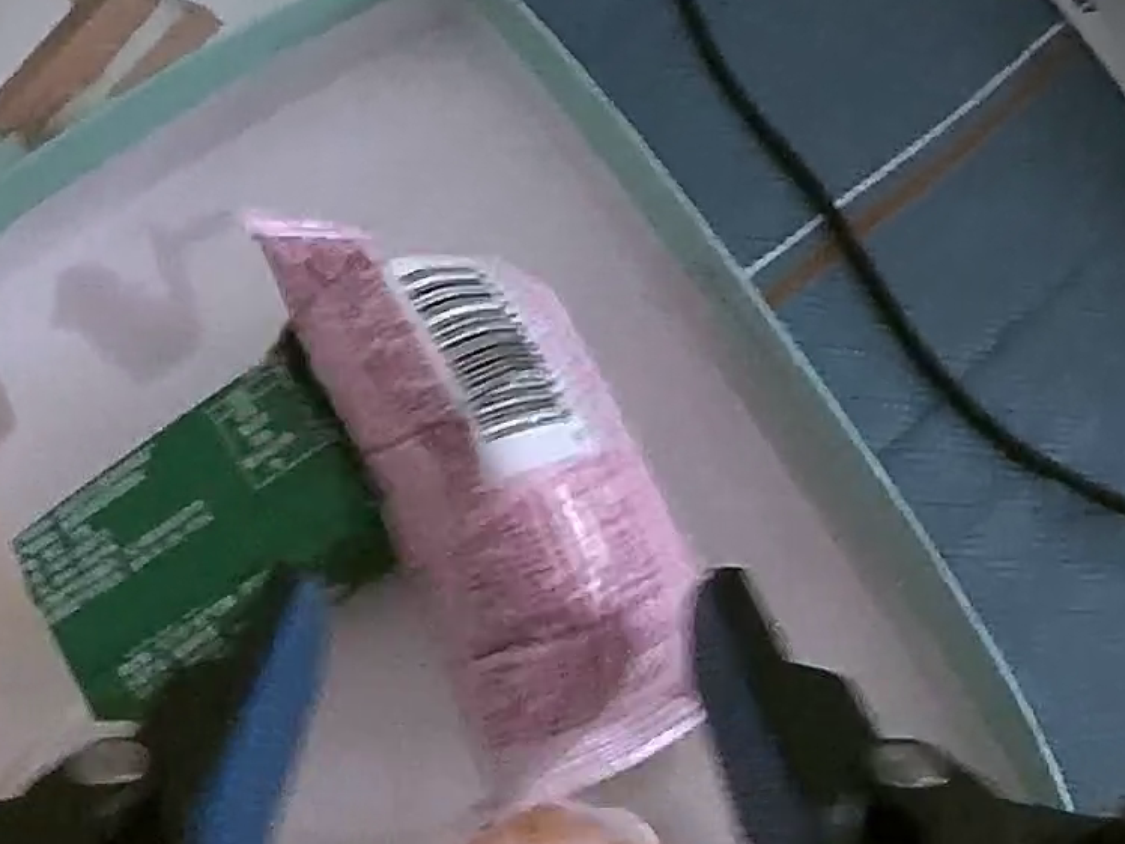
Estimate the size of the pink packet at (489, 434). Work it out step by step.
Physical size ≈ 9.3 cm
Edges: (411, 256), (635, 763)
Size in pixels = √((635 - 411)² + (763 - 256)²) = 554 px
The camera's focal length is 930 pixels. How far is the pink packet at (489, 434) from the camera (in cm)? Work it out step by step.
Depth = focal length × physical size / size in pixels = 930 × 9.3 / 554 = 15.6 cm
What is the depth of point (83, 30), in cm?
24.3
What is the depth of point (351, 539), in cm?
16.1
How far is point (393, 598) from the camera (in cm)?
18.0
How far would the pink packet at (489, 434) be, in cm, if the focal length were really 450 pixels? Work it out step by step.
Depth = focal length × physical size / size in pixels = 450 × 9.3 / 554 = 7.6 cm
